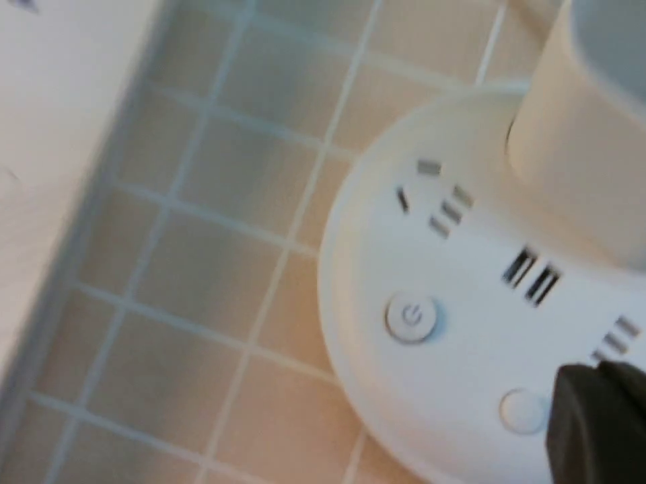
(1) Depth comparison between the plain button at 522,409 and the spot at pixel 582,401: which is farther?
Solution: The plain button at 522,409
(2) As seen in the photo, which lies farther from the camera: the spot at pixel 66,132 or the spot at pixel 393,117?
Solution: The spot at pixel 393,117
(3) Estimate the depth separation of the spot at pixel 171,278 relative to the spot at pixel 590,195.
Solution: 6.4 centimetres
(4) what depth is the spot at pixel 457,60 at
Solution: 23.4 centimetres
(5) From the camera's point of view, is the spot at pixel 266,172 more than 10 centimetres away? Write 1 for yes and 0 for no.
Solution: 1
